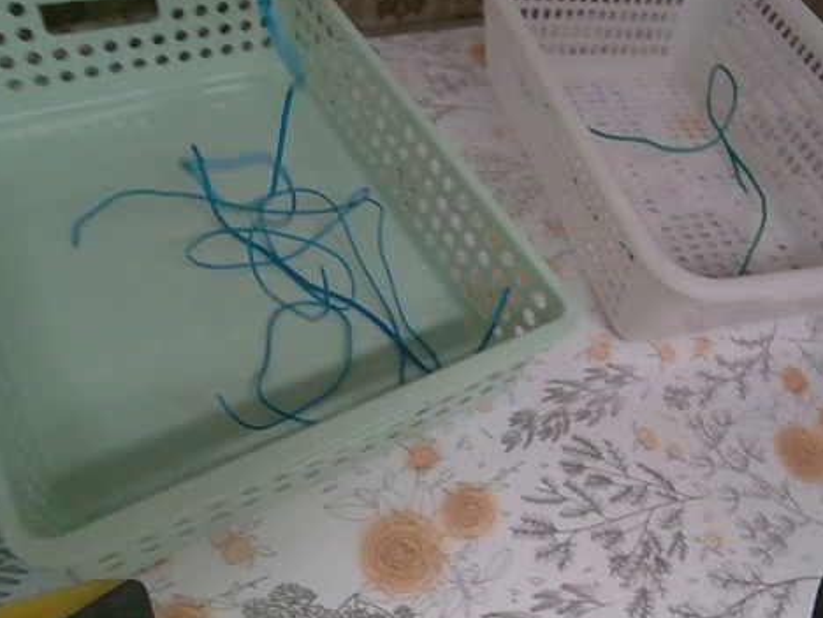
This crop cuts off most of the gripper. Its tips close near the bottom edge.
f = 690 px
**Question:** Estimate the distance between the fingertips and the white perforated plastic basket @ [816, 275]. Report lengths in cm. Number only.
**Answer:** 32.5

